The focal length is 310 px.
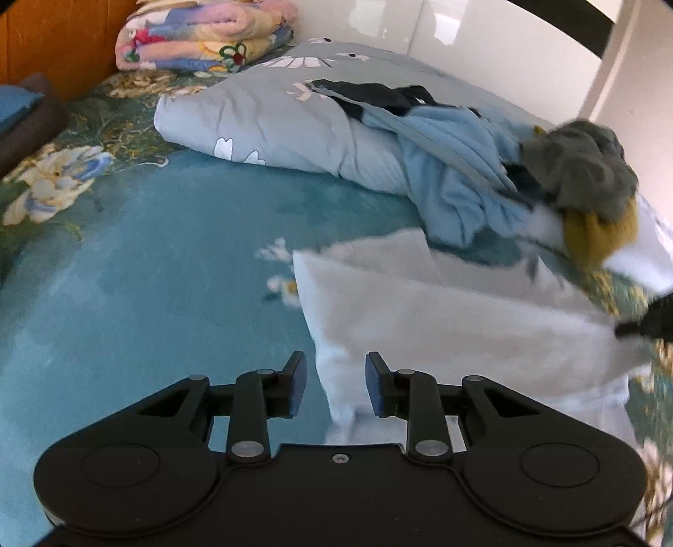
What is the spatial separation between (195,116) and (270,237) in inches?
8.00

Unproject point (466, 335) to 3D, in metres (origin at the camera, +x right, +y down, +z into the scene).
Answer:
(0.101, 0.045, 0.235)

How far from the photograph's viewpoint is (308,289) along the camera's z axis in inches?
9.38

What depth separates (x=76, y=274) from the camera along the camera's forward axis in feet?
0.705

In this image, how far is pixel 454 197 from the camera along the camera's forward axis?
0.299 m

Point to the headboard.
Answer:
(55, 38)

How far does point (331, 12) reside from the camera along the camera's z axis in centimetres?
110.7

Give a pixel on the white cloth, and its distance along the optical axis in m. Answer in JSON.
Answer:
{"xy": [441, 324], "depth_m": 0.239}

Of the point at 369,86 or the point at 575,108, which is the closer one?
the point at 369,86

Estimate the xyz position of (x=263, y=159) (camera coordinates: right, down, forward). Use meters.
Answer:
(-0.094, -0.144, 0.353)

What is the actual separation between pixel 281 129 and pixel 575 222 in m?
0.406

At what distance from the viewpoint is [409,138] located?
1.036 ft

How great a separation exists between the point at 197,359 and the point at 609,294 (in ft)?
1.771

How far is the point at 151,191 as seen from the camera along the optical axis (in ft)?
1.008

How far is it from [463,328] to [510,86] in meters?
1.656

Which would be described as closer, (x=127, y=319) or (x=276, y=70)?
(x=127, y=319)

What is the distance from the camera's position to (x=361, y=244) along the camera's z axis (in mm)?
289

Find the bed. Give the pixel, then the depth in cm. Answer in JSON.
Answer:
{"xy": [147, 260], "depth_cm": 24.6}

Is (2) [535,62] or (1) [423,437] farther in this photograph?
(2) [535,62]

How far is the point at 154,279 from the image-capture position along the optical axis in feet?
0.773
